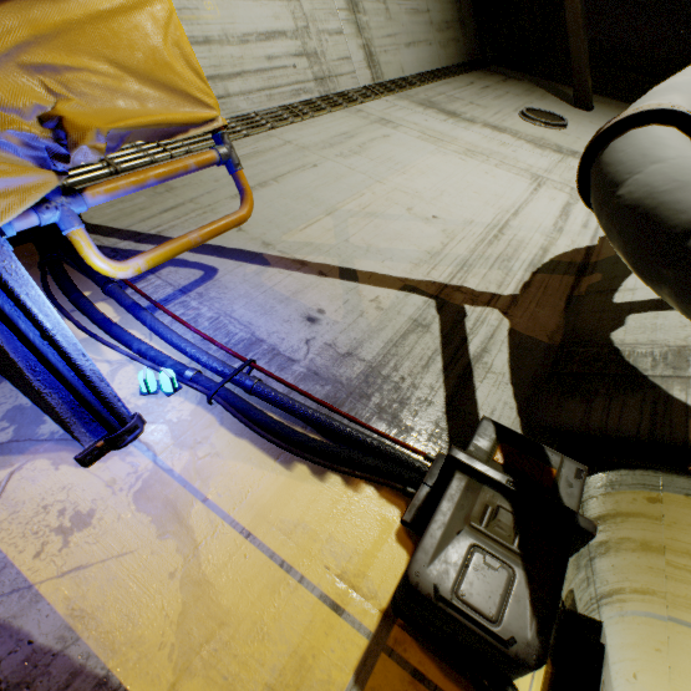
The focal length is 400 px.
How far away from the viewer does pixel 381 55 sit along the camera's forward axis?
6859 mm

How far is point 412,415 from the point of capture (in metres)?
2.10

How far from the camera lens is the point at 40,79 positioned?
170 centimetres

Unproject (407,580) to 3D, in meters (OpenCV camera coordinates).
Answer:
(0.19, 0.74, 1.25)

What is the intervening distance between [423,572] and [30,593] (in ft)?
4.34

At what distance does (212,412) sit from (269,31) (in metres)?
5.26

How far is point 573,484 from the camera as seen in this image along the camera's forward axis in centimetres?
152

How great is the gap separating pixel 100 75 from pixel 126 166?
70.0 inches

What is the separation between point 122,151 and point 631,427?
4.29 m

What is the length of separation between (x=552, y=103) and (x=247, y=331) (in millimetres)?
8749

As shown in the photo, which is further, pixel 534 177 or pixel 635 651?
pixel 534 177

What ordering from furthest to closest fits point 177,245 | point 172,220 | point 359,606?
point 172,220
point 177,245
point 359,606

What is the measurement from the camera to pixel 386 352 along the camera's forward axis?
2396mm

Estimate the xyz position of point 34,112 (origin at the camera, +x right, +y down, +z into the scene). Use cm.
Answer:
(-129, -96, 165)

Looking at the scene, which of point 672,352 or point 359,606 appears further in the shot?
point 672,352

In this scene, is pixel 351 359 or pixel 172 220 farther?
pixel 172 220

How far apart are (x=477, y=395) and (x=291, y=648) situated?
4.94 feet

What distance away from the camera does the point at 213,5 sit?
4421mm

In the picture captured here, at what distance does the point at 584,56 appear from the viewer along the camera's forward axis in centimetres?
755

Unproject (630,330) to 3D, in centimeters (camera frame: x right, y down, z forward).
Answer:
(182, -9, 255)

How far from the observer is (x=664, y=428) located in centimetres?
185

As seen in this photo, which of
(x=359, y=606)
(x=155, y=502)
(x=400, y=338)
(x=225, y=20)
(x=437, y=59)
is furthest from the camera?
(x=437, y=59)

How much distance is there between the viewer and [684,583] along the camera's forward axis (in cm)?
208
